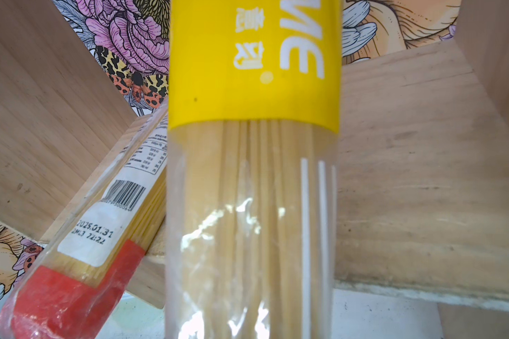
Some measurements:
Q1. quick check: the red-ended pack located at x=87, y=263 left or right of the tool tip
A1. left

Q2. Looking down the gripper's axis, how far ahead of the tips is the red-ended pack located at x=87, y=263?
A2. around 49 mm

